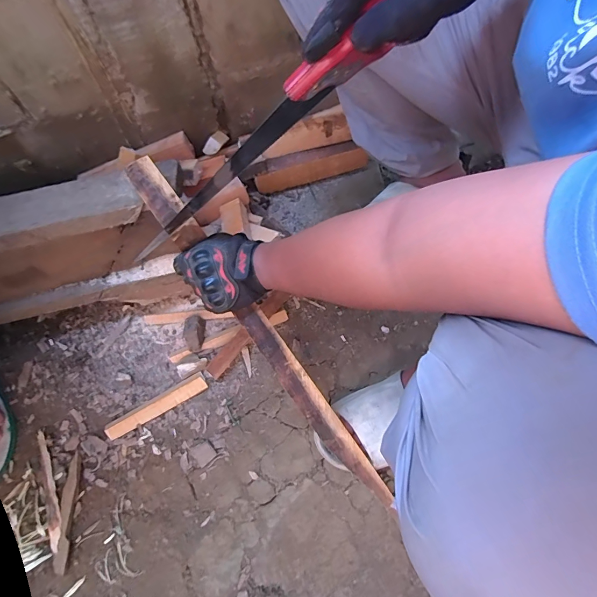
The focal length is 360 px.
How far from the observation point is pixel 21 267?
581 mm

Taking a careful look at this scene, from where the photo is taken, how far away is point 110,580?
0.550 meters

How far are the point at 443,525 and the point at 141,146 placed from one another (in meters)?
0.793

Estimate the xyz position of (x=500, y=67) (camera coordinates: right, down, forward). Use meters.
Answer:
(0.224, -0.256, 0.403)

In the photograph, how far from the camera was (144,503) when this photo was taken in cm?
58.5

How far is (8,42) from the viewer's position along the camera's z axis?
1.731 feet

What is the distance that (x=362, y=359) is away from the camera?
65.6 cm

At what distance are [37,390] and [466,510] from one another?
72.9cm

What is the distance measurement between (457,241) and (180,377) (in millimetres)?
559

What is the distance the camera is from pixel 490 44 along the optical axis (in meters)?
0.397

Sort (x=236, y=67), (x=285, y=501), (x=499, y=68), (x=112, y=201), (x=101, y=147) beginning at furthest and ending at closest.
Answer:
(x=101, y=147) → (x=236, y=67) → (x=285, y=501) → (x=112, y=201) → (x=499, y=68)

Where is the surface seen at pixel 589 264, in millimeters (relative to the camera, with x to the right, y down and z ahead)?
(117, -13, 146)

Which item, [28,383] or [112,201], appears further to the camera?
[28,383]

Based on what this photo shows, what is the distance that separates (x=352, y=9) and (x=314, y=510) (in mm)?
626

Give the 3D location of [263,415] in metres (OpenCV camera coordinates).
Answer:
(-0.061, 0.202, 0.628)

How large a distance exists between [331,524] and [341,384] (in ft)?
0.701

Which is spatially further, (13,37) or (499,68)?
(13,37)

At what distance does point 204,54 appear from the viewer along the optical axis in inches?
23.92

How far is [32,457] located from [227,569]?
367 millimetres

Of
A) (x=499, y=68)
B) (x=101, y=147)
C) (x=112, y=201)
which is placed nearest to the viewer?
(x=499, y=68)

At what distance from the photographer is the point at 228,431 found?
0.618 meters

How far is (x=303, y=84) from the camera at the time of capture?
0.321 meters

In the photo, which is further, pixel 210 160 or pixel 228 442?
pixel 210 160
